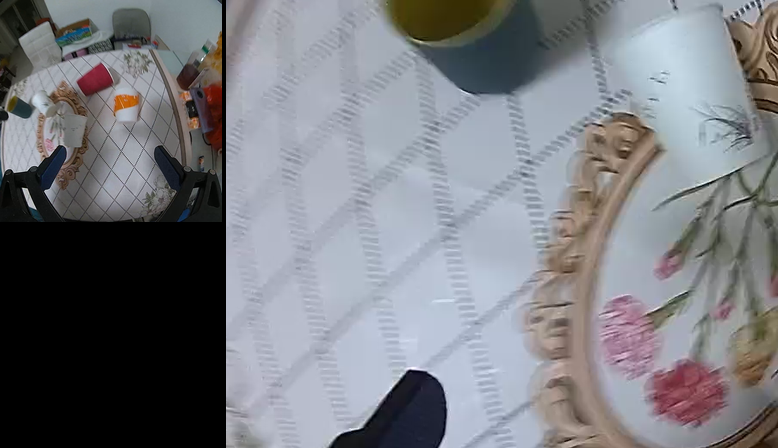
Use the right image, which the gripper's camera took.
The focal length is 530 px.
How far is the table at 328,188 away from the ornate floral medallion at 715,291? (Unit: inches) Around 12.0 inches.
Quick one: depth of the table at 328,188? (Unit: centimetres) 41.1 centimetres.
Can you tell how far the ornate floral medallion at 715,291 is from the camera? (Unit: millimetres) Close to 343 millimetres.
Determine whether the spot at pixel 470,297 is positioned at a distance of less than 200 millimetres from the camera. Nope
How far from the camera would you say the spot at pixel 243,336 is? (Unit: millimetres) About 427 millimetres.
